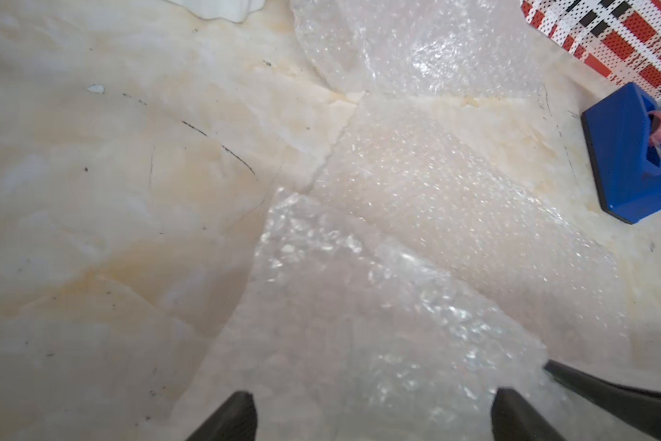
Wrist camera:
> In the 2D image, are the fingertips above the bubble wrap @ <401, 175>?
no
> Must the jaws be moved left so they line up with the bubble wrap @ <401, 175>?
no
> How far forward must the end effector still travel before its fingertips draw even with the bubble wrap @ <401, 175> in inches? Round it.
7
